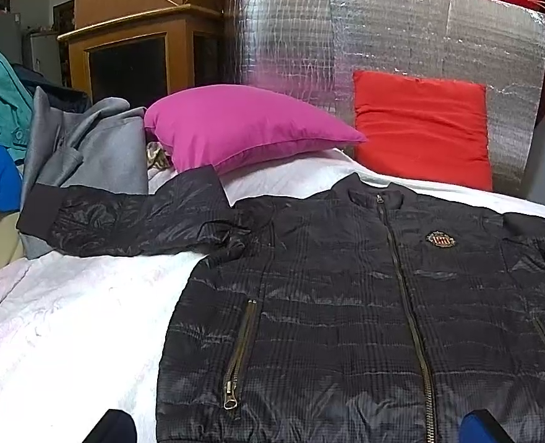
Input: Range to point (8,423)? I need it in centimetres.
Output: 27.6 cm
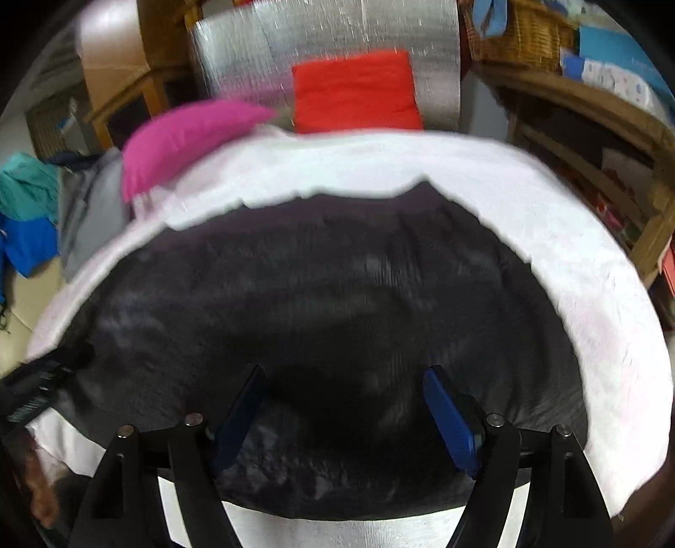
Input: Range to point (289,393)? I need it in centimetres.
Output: 12.8 cm
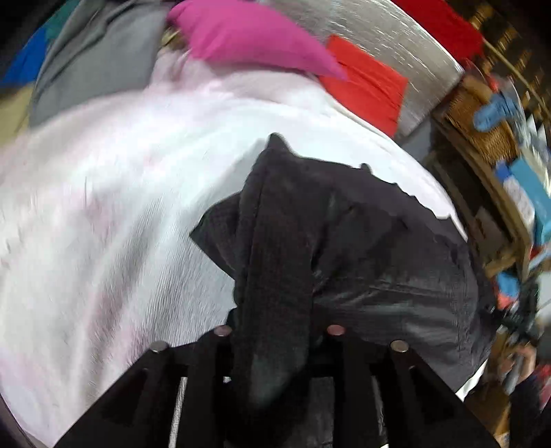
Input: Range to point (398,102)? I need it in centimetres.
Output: 64.2 cm
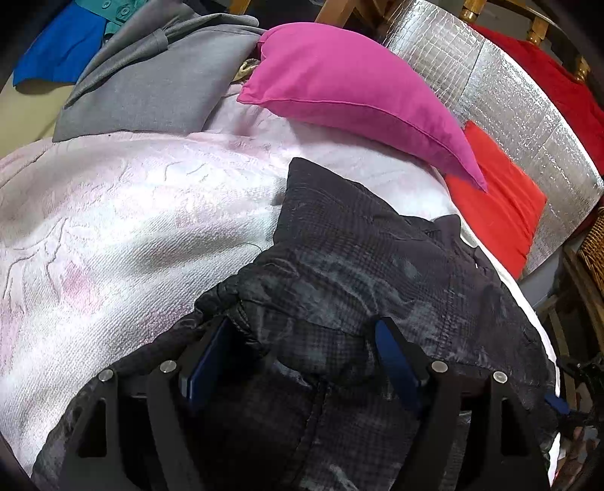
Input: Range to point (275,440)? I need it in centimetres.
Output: 7.2 cm
